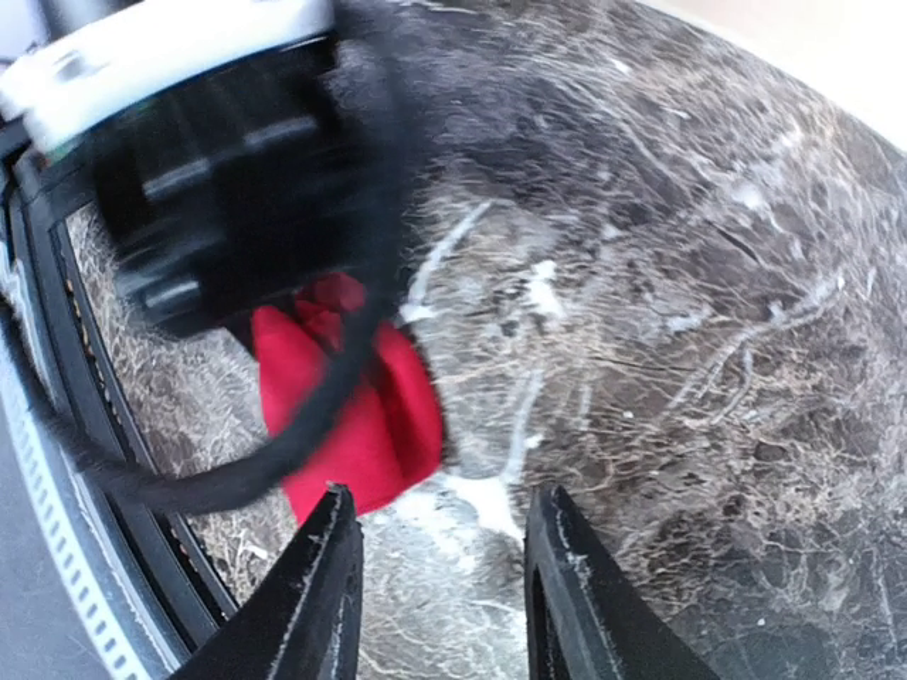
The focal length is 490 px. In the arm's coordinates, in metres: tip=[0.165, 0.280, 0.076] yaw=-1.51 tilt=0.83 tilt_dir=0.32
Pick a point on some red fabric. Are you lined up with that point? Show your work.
Red fabric: at (383, 449)
Going straight down, the gripper lands at: (506, 478)
Offset right in the image: about -0.033 m
Offset up in the image: about 0.009 m
Image right, in the arm's axes = (cos(yaw), sin(yaw)) = (cos(-1.51), sin(-1.51)) = (0.061, -0.998)
Image up, in the arm's axes = (-sin(yaw), cos(yaw)) = (0.998, 0.061)
Move = offset right * image right + offset up * image up = -0.033 * (0.061, -0.998) + 0.009 * (0.998, 0.061) = (0.007, 0.033) m
Goal = tip + move = (0.165, 0.280) + (0.007, 0.033) = (0.172, 0.313) m
Length of the move = sqrt(0.007^2 + 0.033^2) = 0.034 m
Lined up (within 0.02 m)? 0.034 >= 0.02, so no
